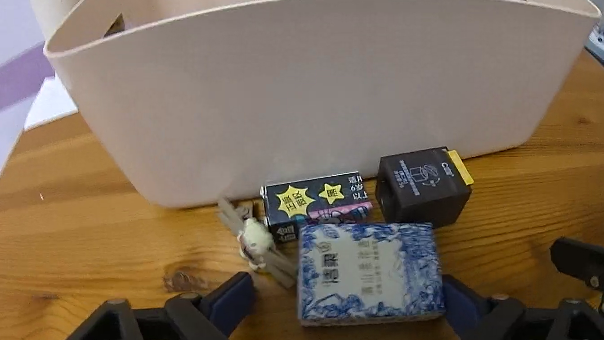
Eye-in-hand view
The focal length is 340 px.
> Which side edge of the image, left or right, would the dark cube-shaped box at x=424, y=192 reach first if pushed sideways along the shortest route out?
right
> Say the dark cube-shaped box at x=424, y=192 is blown leftward. Does it drift toward the middle or the edge of the image?
the middle
